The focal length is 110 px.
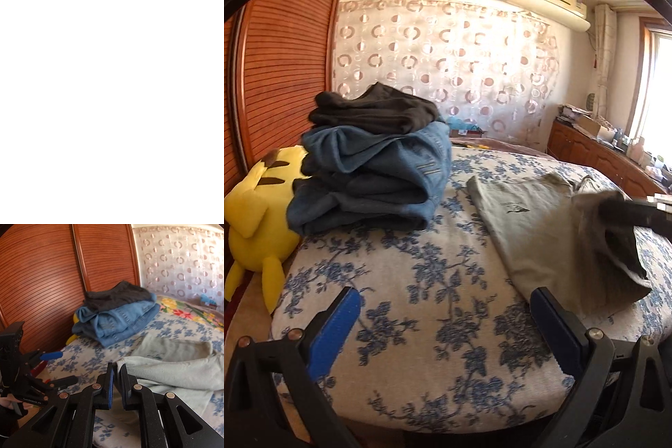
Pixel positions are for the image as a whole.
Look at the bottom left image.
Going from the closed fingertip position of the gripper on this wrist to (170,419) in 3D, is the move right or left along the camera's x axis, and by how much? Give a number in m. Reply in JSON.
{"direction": "right", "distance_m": 0.030}

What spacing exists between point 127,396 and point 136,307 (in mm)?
276

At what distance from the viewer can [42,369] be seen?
1.909 ft

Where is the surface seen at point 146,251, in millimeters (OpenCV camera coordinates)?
(661, -1692, 1533)

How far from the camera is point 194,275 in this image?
1.195m

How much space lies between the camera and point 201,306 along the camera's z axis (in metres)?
1.232

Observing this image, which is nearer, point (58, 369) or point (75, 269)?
point (58, 369)

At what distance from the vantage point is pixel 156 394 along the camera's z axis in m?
0.067

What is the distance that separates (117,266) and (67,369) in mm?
1030

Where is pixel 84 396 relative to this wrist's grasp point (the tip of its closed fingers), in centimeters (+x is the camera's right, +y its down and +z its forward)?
(-2.5, 0.3, -6.4)

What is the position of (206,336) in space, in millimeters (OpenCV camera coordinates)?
(316, 0, 251)

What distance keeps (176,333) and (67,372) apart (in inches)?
13.70

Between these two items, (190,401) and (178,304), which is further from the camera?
(178,304)

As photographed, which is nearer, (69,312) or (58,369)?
(58,369)

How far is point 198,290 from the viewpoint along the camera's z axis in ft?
4.200

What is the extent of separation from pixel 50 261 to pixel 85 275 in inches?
12.18

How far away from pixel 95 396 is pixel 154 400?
0.140ft

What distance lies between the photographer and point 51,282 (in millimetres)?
599

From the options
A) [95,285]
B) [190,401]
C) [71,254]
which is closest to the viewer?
[190,401]

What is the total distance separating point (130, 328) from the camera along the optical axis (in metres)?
0.317

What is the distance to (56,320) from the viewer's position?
72.6 centimetres

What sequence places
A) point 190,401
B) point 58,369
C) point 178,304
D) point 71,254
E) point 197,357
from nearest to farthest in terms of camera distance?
point 190,401
point 197,357
point 58,369
point 71,254
point 178,304

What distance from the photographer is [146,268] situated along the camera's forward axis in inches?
70.20

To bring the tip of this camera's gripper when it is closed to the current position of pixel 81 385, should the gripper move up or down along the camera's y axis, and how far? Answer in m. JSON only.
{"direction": "down", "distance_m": 0.074}

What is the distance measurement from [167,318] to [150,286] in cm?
196.2

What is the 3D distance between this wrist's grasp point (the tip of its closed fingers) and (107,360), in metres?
0.144

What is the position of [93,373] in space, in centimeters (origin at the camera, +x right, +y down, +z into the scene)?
(-4.5, 9.0, 24.5)
